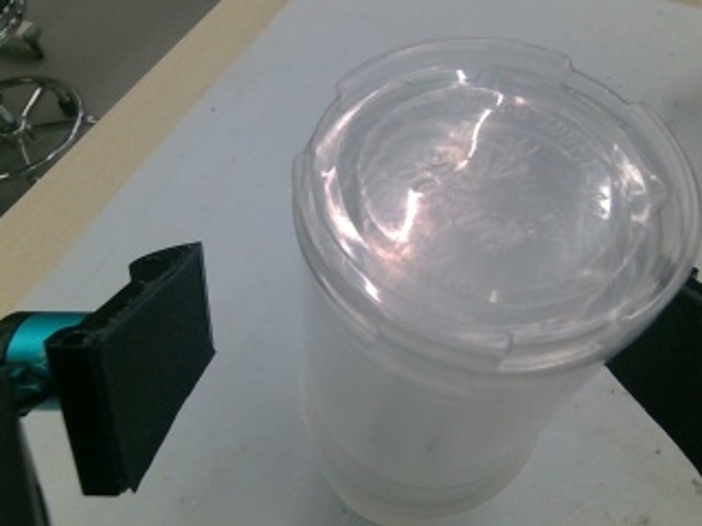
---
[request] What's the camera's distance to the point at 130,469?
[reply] around 7.1 centimeters
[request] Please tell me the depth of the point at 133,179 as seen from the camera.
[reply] around 30.2 centimeters
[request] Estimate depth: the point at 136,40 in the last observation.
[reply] around 138.5 centimeters
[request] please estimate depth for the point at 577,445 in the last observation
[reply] around 21.4 centimeters
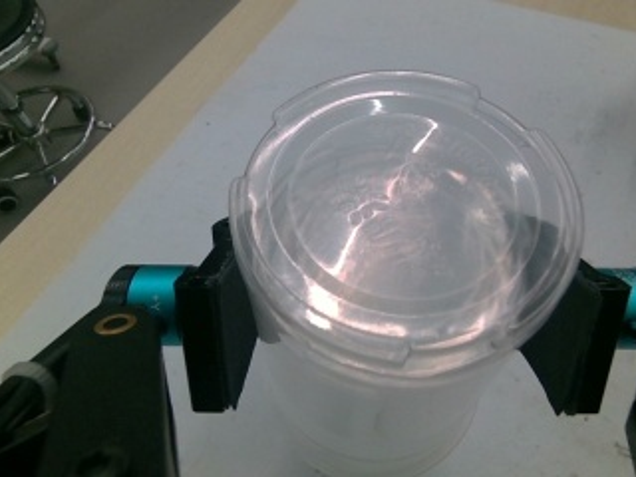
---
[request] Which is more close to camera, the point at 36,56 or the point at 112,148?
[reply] the point at 112,148
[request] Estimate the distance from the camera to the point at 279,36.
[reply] around 41.0 centimeters
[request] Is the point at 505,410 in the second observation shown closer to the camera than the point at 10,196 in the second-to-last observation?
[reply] yes
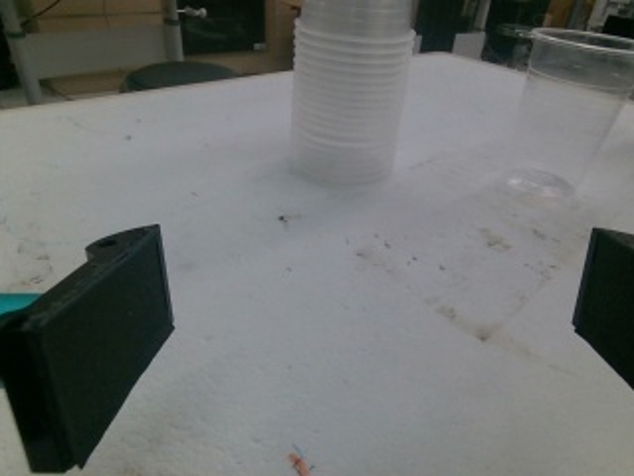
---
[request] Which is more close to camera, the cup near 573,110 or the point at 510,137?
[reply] the cup near 573,110
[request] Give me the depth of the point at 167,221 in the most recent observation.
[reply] around 23.1 centimeters
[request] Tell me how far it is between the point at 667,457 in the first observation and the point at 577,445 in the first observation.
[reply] around 4.0 centimeters
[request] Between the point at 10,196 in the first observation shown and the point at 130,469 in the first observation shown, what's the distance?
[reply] around 124.4 centimeters
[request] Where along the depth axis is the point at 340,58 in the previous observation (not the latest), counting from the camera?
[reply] around 38.8 centimeters
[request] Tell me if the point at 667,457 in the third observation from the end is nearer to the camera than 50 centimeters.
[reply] yes
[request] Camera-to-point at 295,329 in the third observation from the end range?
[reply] around 24.5 centimeters
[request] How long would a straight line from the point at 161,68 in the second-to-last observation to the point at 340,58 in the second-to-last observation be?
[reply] around 118.9 centimeters
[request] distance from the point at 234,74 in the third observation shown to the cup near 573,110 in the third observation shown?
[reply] around 115.1 centimeters
